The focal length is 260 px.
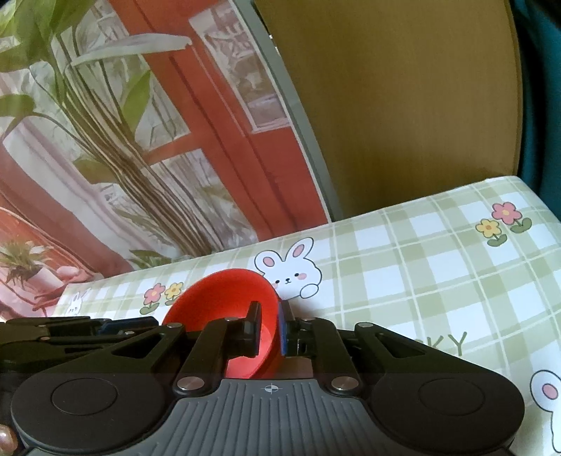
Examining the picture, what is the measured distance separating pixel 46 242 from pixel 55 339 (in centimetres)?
45.0

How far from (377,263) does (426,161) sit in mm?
170

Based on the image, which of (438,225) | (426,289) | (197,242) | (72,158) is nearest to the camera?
(426,289)

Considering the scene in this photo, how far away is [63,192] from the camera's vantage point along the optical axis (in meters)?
0.326

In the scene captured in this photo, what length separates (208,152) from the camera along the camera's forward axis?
0.939 feet

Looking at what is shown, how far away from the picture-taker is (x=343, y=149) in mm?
289

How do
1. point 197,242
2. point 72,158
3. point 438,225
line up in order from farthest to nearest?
point 197,242 > point 72,158 > point 438,225

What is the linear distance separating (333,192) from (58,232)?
503 mm

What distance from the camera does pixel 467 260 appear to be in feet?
0.643

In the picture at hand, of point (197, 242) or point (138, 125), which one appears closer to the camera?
point (138, 125)

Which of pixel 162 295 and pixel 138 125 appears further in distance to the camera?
pixel 162 295

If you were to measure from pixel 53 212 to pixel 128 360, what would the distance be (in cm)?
46.5

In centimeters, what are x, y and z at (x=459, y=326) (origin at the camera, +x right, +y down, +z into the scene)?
(15.5, 6.6, 16.3)

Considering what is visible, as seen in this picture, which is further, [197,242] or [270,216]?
[197,242]

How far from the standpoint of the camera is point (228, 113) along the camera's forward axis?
0.251 metres

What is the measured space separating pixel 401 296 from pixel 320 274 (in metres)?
0.087

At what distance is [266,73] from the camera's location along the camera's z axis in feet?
0.708

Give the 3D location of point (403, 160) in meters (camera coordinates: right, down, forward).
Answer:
(0.175, -0.110, 0.296)

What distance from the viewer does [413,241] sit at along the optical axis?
241 mm

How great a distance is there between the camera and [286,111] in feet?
0.802

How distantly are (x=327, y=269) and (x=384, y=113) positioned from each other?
7.61 inches

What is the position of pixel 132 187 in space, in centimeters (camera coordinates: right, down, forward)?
(-18.9, -8.1, 32.8)

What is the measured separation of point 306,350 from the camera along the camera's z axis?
0.093 meters
